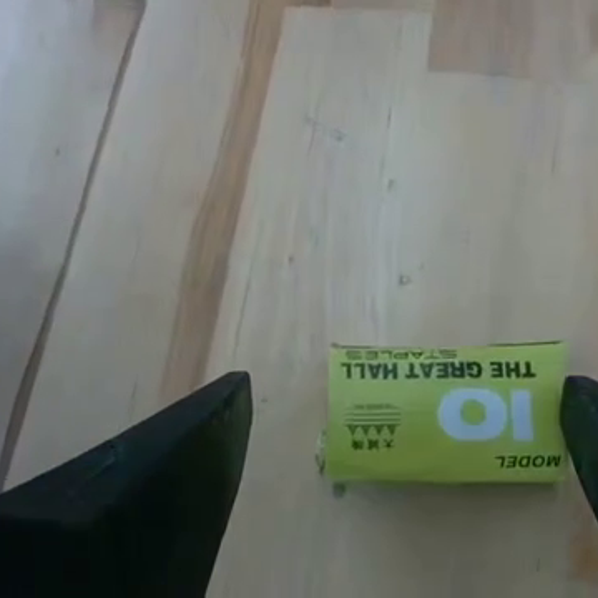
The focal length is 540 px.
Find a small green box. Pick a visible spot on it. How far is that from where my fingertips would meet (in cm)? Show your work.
Where the fingertips would meet: at (408, 396), depth ≈ 11.0 cm
Small green box: at (444, 414), depth ≈ 10.5 cm
Ahead = object depth − fingertip depth = 10.5 − 11.0 = -0.5 cm
Right of the fingertips ≈ 0.7 cm
Down from the fingertips ≈ 0.3 cm
Straight-line distance = √(ahead² + right² + down²) = √((-0.5)² + 0.7² + 0.3²) = 0.9 cm
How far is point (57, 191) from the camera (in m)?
0.145
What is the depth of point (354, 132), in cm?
14.1
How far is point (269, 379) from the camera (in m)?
0.125
